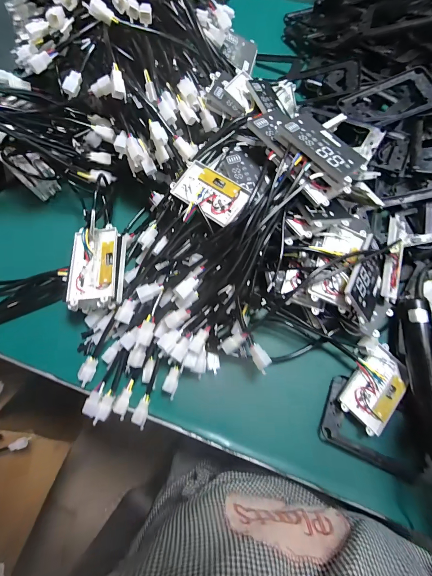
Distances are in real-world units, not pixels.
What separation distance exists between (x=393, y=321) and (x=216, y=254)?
0.28m

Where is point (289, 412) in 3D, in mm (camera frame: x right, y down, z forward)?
(103, 174, 402)

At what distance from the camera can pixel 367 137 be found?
48.9 cm

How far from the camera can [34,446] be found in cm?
67.5

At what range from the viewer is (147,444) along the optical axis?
4.146 ft

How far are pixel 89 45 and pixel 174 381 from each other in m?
0.49

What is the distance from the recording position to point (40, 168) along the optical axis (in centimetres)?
45.2

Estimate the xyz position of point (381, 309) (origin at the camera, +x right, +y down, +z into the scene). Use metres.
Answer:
(0.233, 0.031, 0.406)

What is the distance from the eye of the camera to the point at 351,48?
63.2 cm

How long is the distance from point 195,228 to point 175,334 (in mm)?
152

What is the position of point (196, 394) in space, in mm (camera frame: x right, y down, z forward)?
(-27, 147, 396)

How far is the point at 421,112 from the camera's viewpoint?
0.49 m

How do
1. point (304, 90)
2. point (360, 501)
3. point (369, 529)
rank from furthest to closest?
point (304, 90), point (360, 501), point (369, 529)

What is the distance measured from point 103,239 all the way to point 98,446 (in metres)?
1.08

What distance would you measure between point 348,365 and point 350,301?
116 mm

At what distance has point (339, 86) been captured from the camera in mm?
547

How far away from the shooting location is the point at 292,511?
301 millimetres

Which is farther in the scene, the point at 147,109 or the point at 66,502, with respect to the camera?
the point at 66,502

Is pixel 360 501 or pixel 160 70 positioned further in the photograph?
pixel 160 70

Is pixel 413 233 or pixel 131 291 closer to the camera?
pixel 131 291

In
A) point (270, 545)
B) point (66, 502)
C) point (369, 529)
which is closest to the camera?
point (270, 545)

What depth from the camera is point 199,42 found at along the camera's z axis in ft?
1.46

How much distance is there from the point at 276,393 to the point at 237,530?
6.97 inches
